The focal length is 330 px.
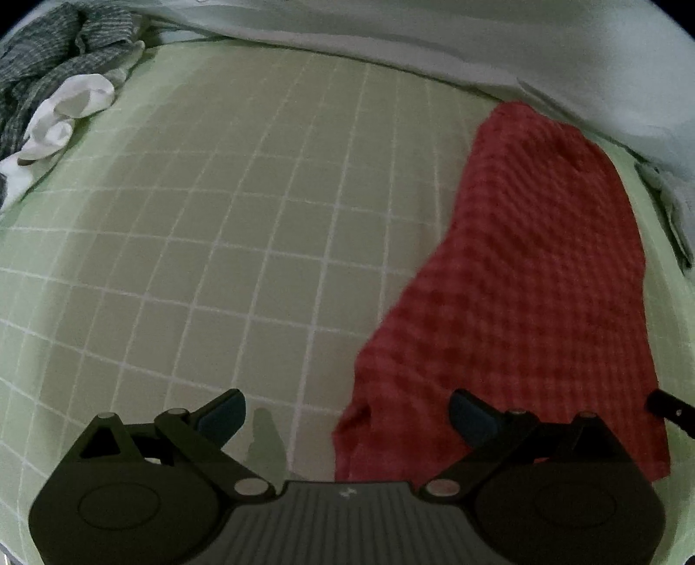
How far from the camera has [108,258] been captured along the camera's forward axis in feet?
0.633

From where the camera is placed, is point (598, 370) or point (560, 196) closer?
point (598, 370)

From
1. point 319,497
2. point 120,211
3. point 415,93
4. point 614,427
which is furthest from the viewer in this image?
point 415,93

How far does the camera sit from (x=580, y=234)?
22.9 cm

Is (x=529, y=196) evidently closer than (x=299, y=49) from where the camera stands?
Yes

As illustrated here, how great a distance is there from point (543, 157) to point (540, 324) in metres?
0.168

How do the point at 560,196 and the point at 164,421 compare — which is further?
the point at 560,196

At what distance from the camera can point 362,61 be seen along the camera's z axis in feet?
1.076

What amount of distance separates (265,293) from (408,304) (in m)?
0.087

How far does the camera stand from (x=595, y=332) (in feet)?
0.645

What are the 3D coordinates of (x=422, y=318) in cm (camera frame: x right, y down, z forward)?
(4.0, 0.0, 17.1)

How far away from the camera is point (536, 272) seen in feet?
0.675

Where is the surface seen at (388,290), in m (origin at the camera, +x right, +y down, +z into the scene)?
(0.027, -0.017, 0.206)

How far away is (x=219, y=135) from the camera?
0.248 metres

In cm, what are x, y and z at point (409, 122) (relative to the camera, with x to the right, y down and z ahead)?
(6.3, -19.7, 28.0)

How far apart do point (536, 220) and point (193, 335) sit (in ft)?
0.860

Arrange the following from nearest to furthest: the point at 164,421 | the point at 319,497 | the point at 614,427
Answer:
the point at 319,497, the point at 164,421, the point at 614,427

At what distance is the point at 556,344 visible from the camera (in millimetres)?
190

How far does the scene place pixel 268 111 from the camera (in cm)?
26.6

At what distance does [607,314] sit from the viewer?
20.0 cm

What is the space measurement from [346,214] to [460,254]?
88 millimetres

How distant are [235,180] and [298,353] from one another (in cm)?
14.9

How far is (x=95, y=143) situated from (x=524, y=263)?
0.442 m
